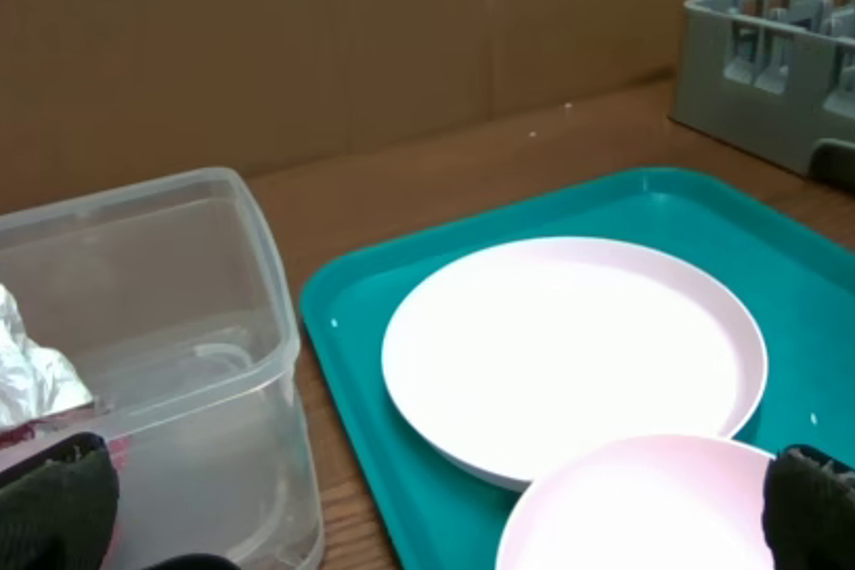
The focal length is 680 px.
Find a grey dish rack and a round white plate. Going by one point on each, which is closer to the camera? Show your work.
Grey dish rack: pixel (849, 76), depth ≈ 46.4 cm
Round white plate: pixel (571, 344), depth ≈ 36.0 cm
Depths: 36.0 < 46.4
Answer: round white plate
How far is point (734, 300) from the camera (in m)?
0.351
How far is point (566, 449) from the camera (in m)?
0.301
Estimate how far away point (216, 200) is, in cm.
35.2
